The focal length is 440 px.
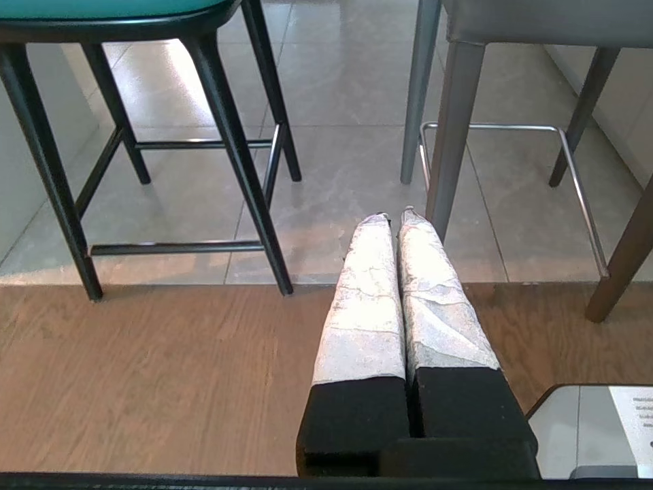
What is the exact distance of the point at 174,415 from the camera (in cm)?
70.2

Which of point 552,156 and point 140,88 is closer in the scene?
point 552,156

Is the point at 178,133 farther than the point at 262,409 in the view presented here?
Yes

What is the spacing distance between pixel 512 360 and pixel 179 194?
2.608 ft

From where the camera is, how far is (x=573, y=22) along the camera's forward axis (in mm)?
444

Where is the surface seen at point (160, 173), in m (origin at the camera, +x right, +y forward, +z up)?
(-0.408, 1.121, 0.177)

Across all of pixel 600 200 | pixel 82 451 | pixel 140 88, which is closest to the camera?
pixel 82 451

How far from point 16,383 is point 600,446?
2.828 ft

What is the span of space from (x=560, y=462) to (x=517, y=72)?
1.244 m

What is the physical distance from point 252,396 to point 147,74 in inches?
49.32

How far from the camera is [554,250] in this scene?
0.874 m

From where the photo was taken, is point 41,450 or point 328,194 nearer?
point 41,450

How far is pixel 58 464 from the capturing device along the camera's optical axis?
2.230 ft

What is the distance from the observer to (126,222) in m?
1.007

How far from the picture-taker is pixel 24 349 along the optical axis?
0.799m

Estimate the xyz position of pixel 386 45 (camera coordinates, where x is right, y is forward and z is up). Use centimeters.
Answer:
(21.3, 154.9, 69.7)

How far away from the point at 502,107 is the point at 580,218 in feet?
1.526

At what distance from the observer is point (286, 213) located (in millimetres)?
1012

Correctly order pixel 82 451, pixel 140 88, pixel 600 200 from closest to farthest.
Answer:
1. pixel 82 451
2. pixel 600 200
3. pixel 140 88

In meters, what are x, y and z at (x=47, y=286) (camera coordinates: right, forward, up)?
(-0.555, 0.907, -0.082)

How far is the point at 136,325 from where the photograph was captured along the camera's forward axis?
813mm

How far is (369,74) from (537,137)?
1.900 ft

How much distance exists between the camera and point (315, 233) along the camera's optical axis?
0.956 metres
